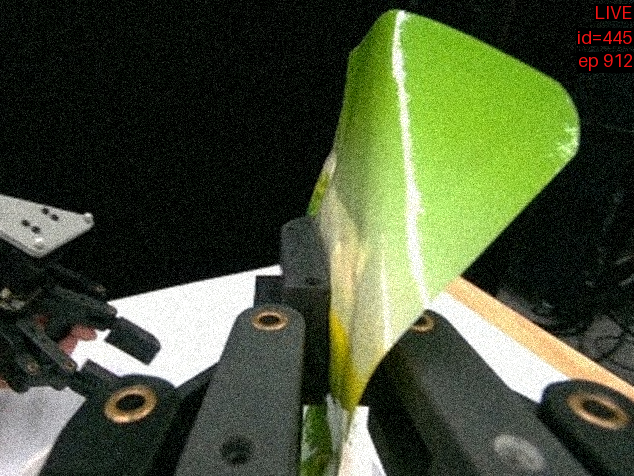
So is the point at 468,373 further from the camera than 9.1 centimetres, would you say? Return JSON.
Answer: {"result": false}
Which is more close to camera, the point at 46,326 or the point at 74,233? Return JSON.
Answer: {"result": "point at 74,233"}
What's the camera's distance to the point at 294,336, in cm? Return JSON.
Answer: {"result_cm": 7.0}
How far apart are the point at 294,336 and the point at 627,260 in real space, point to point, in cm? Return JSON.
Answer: {"result_cm": 189.8}
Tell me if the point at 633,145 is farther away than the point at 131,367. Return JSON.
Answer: {"result": true}
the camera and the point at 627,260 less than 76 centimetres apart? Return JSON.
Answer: {"result": false}
